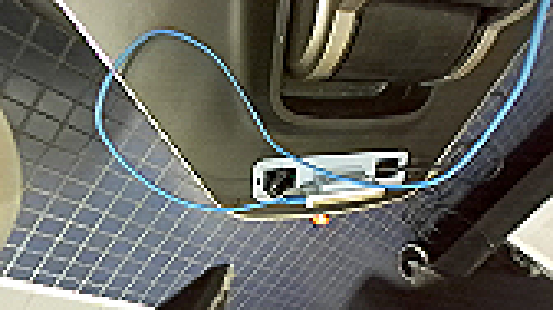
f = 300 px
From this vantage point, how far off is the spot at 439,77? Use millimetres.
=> 290
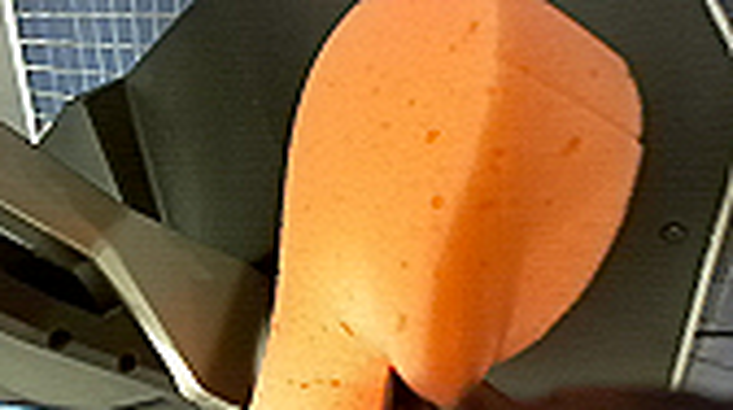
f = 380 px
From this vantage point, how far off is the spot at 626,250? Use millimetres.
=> 181
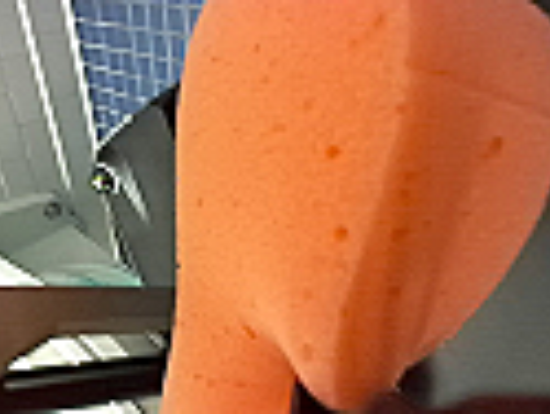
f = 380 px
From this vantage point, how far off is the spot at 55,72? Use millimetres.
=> 992
